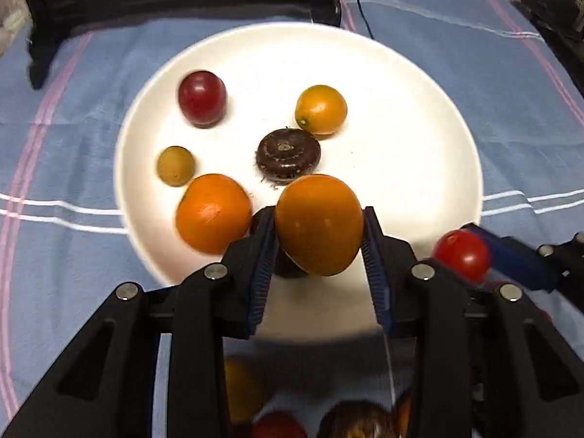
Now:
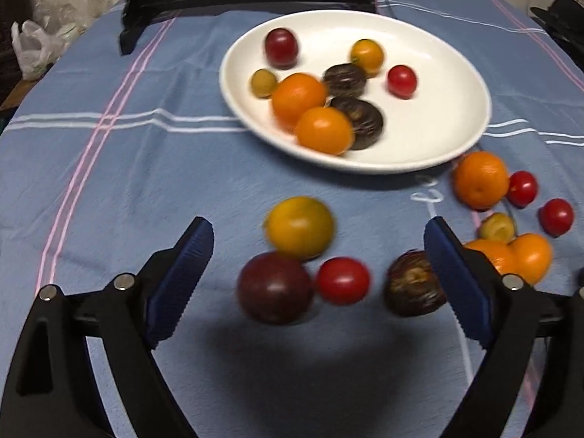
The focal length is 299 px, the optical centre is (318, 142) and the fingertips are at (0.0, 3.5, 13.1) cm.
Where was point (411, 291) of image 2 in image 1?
out of view
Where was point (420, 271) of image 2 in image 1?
[360, 433]
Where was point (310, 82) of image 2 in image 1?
[228, 191]
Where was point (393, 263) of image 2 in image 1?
[331, 420]
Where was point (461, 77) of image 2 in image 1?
[447, 139]
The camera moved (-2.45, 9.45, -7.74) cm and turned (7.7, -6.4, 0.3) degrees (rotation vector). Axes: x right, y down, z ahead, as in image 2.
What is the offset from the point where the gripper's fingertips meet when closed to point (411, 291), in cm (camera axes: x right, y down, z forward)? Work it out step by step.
In image 1: out of view, so can't triangulate
Depth ≈ 14.7 cm
Right of the camera ≈ 5.3 cm
Down from the camera ≈ 8.4 cm
From the fingertips = (right, down, depth) - fingertips = (5.3, 8.4, 14.7) - (0.0, 3.5, 13.1) = (5.3, 4.9, 1.6) cm
Is that point where the fingertips would close? no
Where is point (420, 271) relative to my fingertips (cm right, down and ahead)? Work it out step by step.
In image 1: (360, 433)
Lens distortion: too large to triangulate
Depth ≈ 15.4 cm
Right of the camera ≈ 5.9 cm
Down from the camera ≈ 7.4 cm
From the fingertips = (right, down, depth) - fingertips = (5.9, 7.4, 15.4) - (0.0, 3.5, 13.1) = (5.9, 3.9, 2.3) cm
Is that point where the fingertips would close? no
